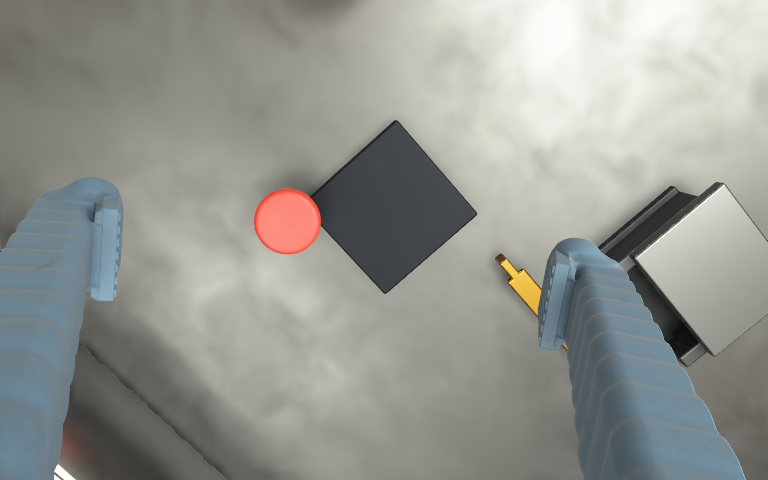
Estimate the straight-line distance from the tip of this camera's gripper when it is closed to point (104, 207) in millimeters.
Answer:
103

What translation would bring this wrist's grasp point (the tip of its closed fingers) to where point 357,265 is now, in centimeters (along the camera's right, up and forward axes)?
(-0.1, -1.2, 23.0)

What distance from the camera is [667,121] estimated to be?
523 mm

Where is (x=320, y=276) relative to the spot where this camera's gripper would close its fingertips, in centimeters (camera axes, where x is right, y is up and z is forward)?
(-3.1, -2.1, 23.0)

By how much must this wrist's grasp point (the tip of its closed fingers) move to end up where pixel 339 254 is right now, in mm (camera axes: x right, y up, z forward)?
(-15, -3, 227)

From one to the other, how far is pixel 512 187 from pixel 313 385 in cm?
23.5

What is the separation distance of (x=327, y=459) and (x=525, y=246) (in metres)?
0.251

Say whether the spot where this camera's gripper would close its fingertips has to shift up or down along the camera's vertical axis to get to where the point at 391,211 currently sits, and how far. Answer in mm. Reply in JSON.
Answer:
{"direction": "up", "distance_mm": 31}

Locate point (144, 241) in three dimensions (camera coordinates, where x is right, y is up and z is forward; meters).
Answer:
(-0.191, -0.001, 0.517)

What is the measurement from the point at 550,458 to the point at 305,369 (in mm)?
233

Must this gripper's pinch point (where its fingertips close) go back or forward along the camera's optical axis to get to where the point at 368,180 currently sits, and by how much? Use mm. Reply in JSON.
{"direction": "forward", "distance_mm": 206}

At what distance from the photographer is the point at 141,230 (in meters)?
0.516

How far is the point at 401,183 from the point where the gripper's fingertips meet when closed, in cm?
21.7

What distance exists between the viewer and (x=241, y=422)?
0.554m

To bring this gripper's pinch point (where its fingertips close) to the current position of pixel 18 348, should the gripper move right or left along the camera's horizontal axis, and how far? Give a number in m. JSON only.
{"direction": "left", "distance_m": 0.049}

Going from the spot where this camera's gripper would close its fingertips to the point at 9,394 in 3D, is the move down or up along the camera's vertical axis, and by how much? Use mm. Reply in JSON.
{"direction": "down", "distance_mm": 17}

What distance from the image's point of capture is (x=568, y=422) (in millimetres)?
572

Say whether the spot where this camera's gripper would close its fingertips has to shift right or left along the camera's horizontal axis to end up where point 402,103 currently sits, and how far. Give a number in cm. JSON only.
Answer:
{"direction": "right", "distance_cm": 3.6}

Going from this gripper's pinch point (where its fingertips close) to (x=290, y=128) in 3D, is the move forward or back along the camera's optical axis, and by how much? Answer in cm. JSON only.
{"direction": "forward", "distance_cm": 20.4}

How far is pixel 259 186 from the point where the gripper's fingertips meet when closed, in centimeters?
23.1
